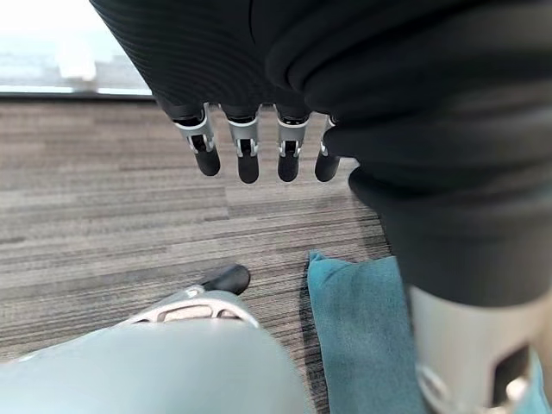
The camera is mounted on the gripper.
Query: Quick sanity check: the point at (x=352, y=128) more than 3.1 centimetres out from the camera?
Result: yes
Query: Quick sanity check: the point at (x=458, y=346) more than 20 centimetres out from the camera?
Result: no
Query: Quick sanity check: the point at (x=13, y=145) more than 95 centimetres out from the camera?
Result: no
Query: Quick sanity check: the point at (x=21, y=82) more than 31 centimetres out from the camera?
Result: yes
Query: Quick sanity check: the point at (x=85, y=20) more than 100 centimetres out from the camera?
Result: no
